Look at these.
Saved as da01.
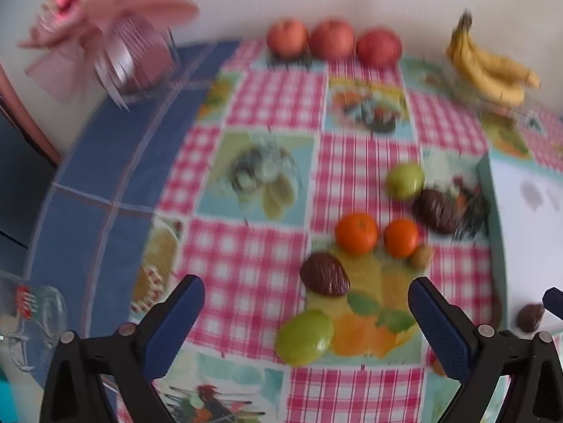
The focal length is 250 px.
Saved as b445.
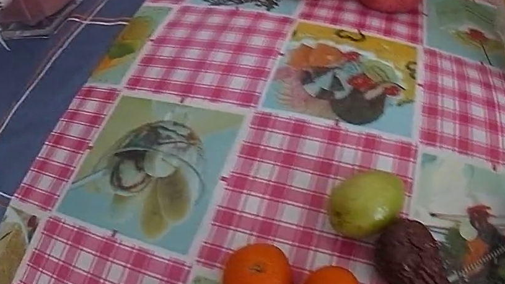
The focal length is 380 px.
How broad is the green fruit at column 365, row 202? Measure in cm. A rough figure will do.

3 cm

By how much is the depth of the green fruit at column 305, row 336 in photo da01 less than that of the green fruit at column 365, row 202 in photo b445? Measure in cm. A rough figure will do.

4 cm

